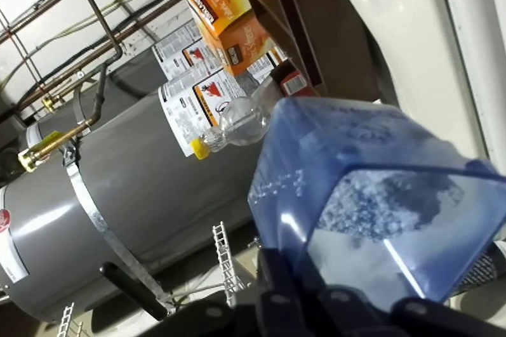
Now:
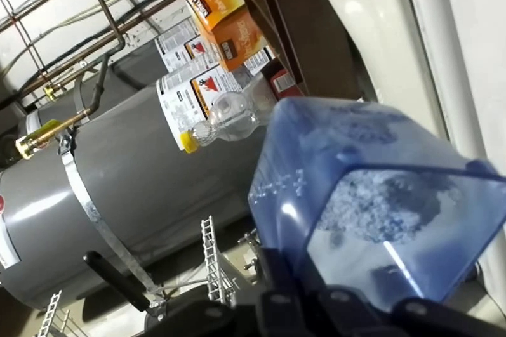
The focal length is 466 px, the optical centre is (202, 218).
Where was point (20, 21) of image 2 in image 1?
[16, 35]
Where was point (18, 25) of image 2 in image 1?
[14, 38]
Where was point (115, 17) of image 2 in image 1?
[111, 26]
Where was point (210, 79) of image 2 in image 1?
[213, 85]
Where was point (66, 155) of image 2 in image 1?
[71, 167]
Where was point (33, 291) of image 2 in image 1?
[42, 304]
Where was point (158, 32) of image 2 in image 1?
[154, 39]
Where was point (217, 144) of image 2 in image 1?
[228, 149]
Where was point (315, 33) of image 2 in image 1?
[334, 36]
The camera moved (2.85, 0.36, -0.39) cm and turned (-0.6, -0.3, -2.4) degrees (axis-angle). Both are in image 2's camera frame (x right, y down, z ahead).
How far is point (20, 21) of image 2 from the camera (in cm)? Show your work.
Same point in image 1: (16, 35)
Lens distortion: small
Without the rotation = (16, 35) rotated by (0.6, 0.3, 2.4) degrees = (26, 22)
Parallax in x = 26 - 20 = 6 px, too small to triangulate
Depth by eye ≈ 207.9 cm
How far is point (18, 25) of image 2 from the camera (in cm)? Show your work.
Same point in image 1: (14, 38)
Lens distortion: small
Without the rotation = (14, 38) rotated by (0.6, 0.3, 2.4) degrees = (24, 25)
Parallax in x = 24 - 18 = 6 px, too small to triangulate
Depth by eye ≈ 207.7 cm
